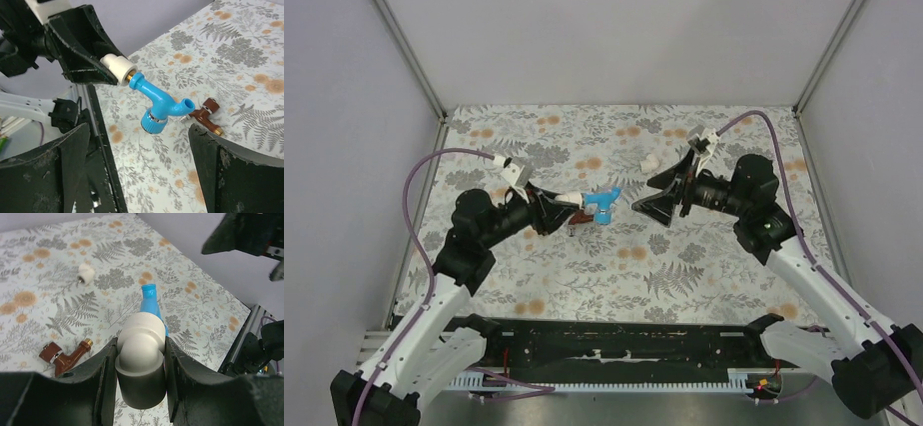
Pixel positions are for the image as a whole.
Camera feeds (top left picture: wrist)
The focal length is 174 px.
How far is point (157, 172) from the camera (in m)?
0.432
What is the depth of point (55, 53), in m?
0.274
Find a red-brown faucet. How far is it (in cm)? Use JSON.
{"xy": [206, 116], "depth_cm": 44.0}
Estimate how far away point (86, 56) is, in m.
0.250
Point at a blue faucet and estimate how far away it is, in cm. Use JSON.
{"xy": [157, 106], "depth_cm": 24.6}
